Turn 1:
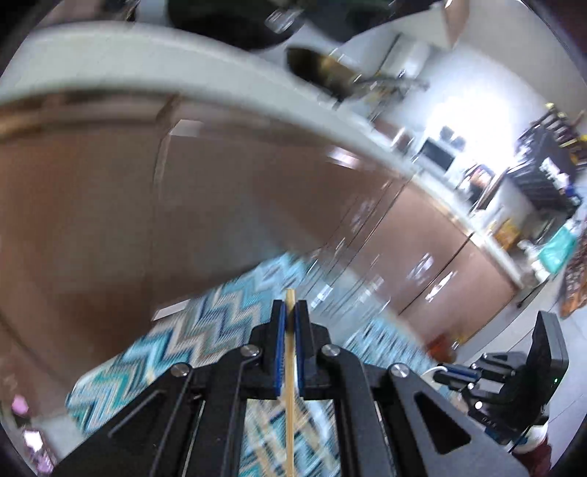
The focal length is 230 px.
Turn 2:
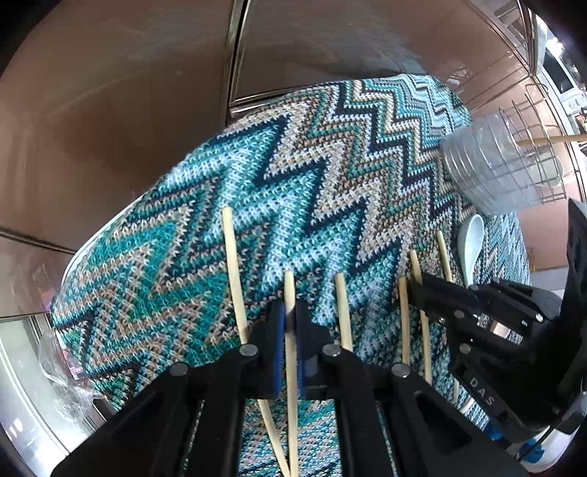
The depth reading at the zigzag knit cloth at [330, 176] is 14.1 cm.
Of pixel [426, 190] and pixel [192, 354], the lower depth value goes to pixel [192, 354].
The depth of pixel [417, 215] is 16.3 cm.
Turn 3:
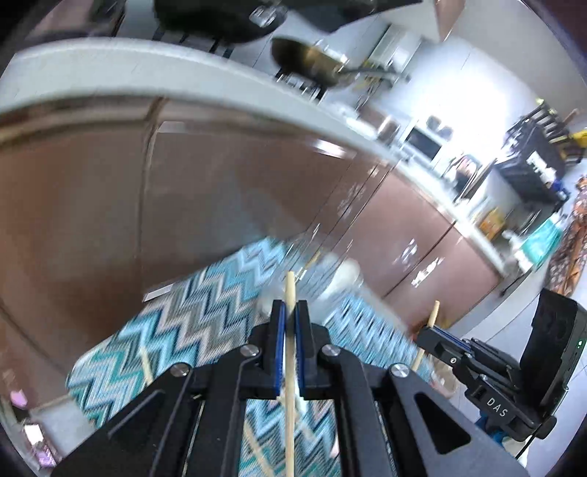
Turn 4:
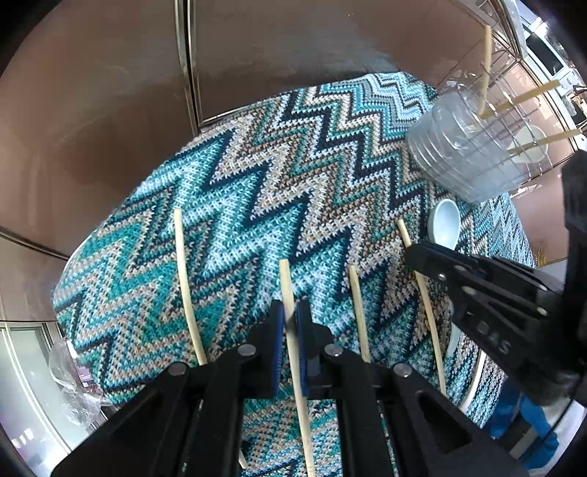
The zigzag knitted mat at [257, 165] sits 15.8 cm from the camera.
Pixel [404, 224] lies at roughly 17.7 cm from the camera.
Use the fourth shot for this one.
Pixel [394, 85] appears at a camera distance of 23.8 cm.
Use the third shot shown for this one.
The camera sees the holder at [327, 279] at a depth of 37.5 cm.
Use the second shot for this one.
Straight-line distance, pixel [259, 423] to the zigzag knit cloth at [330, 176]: 16.4 cm.
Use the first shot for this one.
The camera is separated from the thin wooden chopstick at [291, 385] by 11.5 cm.
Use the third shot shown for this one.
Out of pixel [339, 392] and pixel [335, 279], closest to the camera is pixel [339, 392].
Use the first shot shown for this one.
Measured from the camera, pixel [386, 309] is 124.6 cm away.
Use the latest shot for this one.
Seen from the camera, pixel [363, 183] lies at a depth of 17.6 cm.
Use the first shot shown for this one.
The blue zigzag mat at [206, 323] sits 31.2 cm from the camera.
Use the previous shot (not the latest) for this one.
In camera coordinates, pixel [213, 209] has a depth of 33.8 cm.
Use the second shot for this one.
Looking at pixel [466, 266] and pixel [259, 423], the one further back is pixel [466, 266].
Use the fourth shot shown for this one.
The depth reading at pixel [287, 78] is 19.4 cm.
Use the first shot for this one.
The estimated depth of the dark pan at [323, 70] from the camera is 49.6 cm.
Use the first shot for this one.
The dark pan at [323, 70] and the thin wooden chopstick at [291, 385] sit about 70.9 cm from each other.
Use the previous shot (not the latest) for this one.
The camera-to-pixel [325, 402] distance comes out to 31.1 cm.
